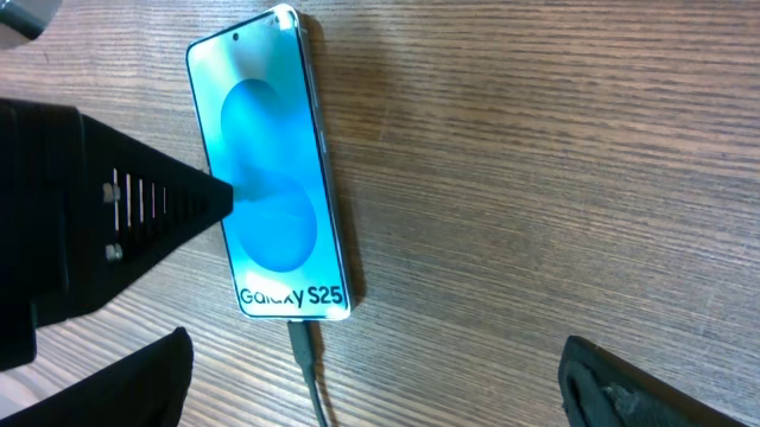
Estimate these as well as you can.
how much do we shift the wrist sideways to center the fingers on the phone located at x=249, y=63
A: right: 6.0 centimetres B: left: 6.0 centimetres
B: left: 6.0 centimetres
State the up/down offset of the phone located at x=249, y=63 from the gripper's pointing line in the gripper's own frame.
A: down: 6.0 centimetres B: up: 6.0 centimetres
B: up: 6.0 centimetres
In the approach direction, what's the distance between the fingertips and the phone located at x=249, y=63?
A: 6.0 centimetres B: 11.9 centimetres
B: 11.9 centimetres
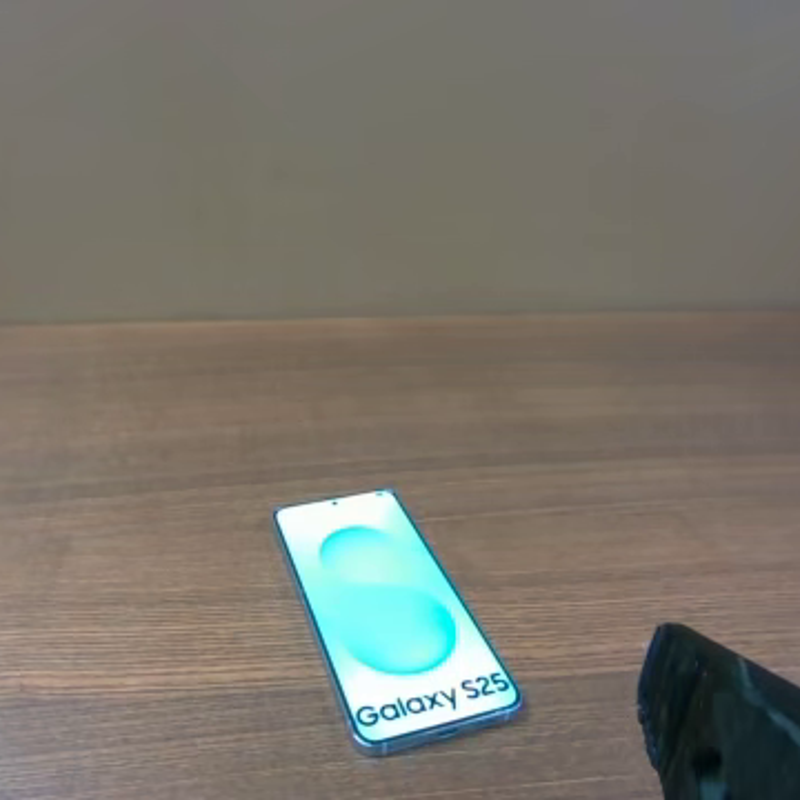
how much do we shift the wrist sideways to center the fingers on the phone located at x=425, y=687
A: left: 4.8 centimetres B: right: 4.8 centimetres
B: right: 4.8 centimetres
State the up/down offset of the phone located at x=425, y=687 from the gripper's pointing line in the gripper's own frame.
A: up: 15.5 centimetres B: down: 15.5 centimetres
B: down: 15.5 centimetres
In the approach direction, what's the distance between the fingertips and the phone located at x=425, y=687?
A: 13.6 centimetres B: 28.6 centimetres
A: 13.6 centimetres
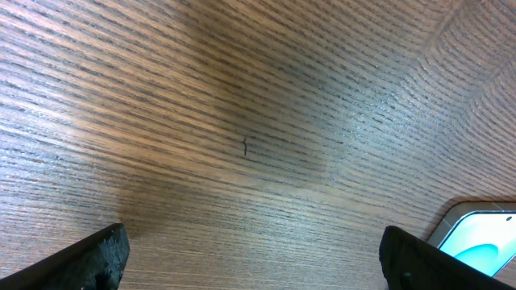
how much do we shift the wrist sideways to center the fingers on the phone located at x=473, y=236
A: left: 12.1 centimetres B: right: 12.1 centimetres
B: right: 12.1 centimetres
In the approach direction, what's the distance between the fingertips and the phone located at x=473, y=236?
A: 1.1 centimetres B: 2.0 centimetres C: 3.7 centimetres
C: 3.7 centimetres
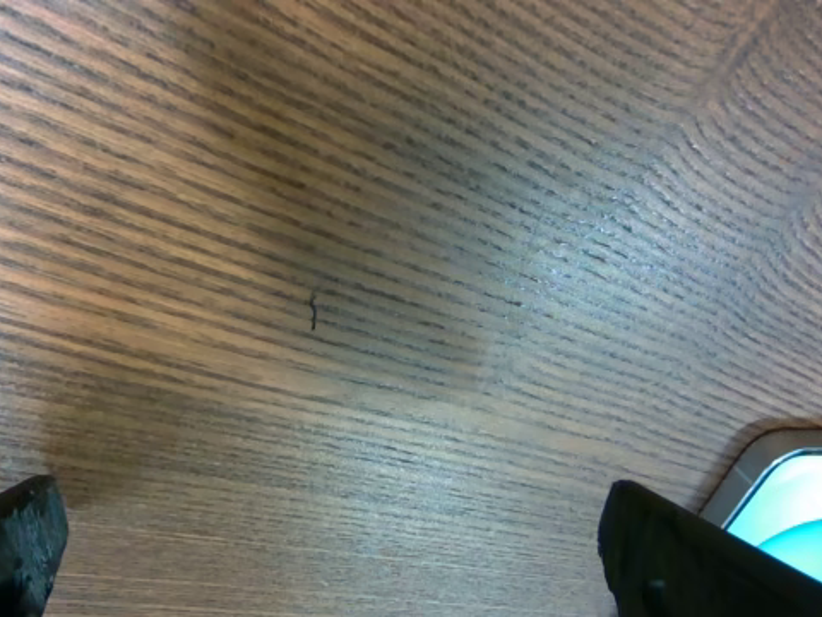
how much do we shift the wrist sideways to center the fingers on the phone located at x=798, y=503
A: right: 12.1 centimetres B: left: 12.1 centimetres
A: right: 12.1 centimetres
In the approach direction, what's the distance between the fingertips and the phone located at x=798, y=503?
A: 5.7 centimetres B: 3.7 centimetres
B: 3.7 centimetres
